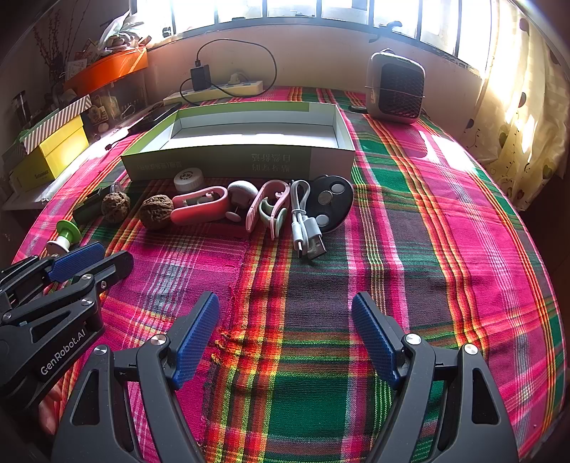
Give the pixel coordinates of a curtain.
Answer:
[517, 124]

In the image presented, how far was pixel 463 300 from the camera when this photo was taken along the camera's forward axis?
0.115m

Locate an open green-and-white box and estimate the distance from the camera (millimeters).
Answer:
[232,160], 184 millimeters

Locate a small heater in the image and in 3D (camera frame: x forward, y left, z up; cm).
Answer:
(395,88), at (27.5, -19.4, 25.9)

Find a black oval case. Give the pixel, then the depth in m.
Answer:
(331, 202), 0.149 m

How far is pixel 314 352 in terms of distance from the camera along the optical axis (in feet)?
0.338

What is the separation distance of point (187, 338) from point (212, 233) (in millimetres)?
96

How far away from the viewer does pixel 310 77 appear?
1.574 ft

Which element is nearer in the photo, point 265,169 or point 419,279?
point 419,279

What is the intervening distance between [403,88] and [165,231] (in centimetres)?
41.4

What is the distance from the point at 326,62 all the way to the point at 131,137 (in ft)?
1.671

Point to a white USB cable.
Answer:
[303, 227]

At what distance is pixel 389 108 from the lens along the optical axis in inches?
12.00

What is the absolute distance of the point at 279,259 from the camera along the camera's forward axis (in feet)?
0.465

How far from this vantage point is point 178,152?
179mm

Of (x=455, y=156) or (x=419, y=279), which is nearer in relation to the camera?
(x=419, y=279)

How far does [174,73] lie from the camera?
0.469 m

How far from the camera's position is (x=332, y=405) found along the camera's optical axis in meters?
0.084

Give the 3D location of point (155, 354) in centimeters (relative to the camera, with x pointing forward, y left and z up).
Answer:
(6.0, 4.5, -4.1)

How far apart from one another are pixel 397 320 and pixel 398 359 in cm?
5.7

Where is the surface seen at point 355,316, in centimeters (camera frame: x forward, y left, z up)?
(10.6, -3.8, -4.1)

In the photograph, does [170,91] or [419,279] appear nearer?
[419,279]
